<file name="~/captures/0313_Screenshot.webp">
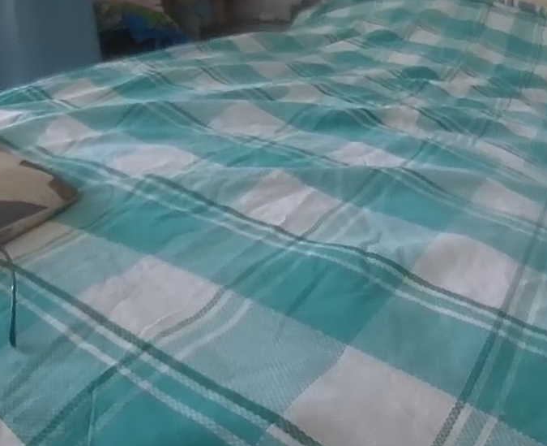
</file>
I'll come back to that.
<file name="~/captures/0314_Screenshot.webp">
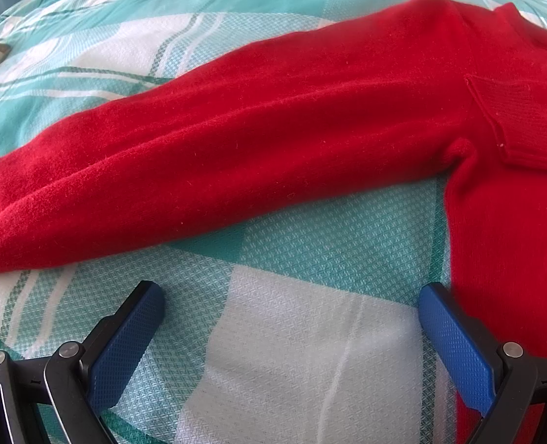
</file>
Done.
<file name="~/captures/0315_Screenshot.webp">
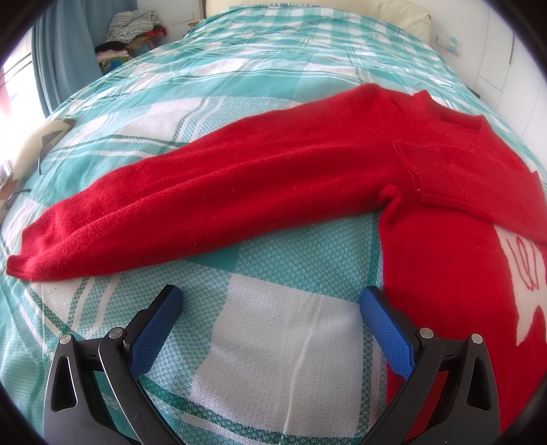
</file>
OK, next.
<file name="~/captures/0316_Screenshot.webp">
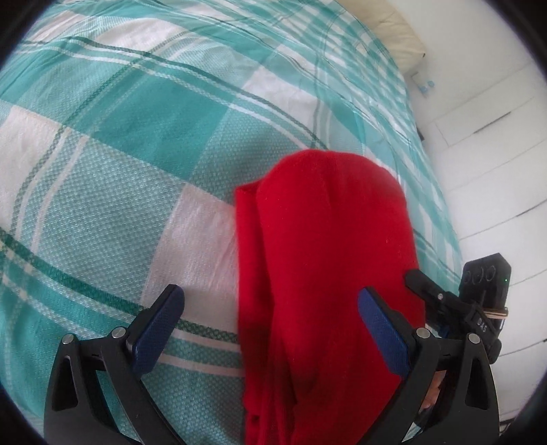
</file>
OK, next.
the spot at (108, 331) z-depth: 0.069 metres
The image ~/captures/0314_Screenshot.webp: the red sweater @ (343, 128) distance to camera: 0.114 metres
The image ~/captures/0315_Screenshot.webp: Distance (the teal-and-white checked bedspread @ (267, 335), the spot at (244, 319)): 0.012 metres
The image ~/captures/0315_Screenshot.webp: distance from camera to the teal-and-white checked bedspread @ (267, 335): 0.084 metres
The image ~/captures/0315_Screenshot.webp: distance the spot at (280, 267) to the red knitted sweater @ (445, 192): 0.127 metres
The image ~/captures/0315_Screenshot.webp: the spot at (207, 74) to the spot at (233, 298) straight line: 0.311 metres
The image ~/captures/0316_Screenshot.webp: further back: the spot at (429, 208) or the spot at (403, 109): The spot at (403, 109)
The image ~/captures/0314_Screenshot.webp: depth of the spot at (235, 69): 0.143 metres
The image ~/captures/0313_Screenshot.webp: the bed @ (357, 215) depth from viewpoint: 0.443 metres
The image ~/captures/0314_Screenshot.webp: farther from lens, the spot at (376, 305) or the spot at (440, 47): The spot at (440, 47)
